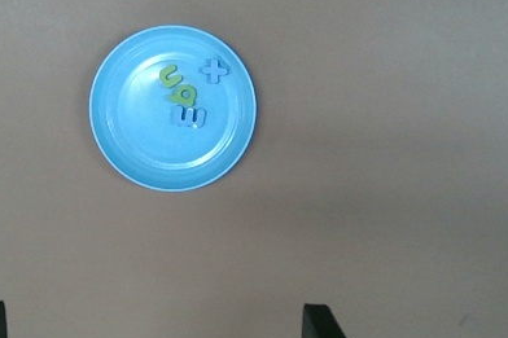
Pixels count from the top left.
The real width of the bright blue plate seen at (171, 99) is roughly 20.0 centimeters.
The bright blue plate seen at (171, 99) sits 62.0 centimeters from the camera.
